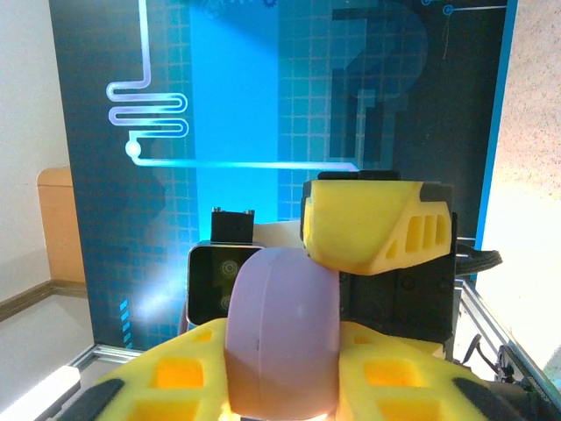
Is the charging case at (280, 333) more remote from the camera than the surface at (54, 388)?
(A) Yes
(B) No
(B)
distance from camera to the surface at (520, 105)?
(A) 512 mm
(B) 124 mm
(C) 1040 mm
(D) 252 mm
(A)
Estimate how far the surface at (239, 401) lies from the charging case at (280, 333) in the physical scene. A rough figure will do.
18 mm
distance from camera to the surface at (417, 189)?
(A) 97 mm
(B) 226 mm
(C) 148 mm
(A)
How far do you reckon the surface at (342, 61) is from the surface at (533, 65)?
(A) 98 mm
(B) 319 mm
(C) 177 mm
(B)
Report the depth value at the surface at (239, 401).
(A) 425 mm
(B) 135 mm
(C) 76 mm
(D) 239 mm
(C)
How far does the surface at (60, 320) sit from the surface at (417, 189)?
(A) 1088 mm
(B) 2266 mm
(B)
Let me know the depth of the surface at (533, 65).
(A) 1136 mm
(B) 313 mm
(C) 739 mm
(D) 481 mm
(D)
